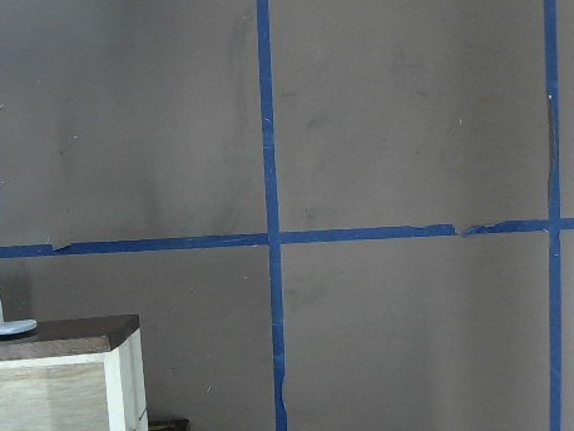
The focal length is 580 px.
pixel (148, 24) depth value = 48.6 cm
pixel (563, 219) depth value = 51.2 cm
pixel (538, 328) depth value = 51.4 cm
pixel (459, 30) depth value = 50.1 cm
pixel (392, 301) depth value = 50.6 cm
